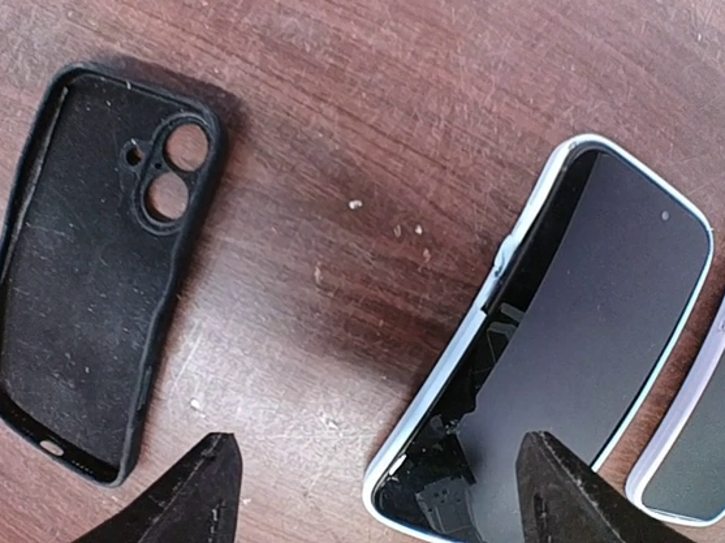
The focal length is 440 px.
Prompt: What vertical jog, in the end effector's frame, puts the fingertips in line with the case seen at (91, 297)? Measure in inches.
Response: A correction of 0.4 inches up.

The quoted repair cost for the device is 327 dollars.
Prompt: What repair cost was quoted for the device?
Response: The quoted repair cost was 327 dollars.

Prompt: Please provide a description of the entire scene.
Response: A black phone case with camera openings lies on a reddish-brown, wood-grained surface. To its right is a phone-like object with a pale frame and a dark, damaged-looking front, and part of a similar object appears at the right edge. Two dark gripper fingers are visible along the bottom of the view.

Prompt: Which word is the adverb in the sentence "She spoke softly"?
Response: The adverb is "softly".

Prompt: what is distance of the case seen at (91, 297) to the camera
Measure in inches.
Response: Approximately 5.3 inches.

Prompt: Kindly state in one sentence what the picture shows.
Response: The picture shows a black phone case and two phone-like objects with pale frames on a worn, wood-grained surface, with dark gripper tips in the foreground.

Prompt: From the jaws, how far left or right is the case seen at (91, 297)? Measure in inches.
Response: It comes to 4.0 inches to the left.

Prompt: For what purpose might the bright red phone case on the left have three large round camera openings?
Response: The phone case on the left is black rather than red, and it has two large round camera openings.

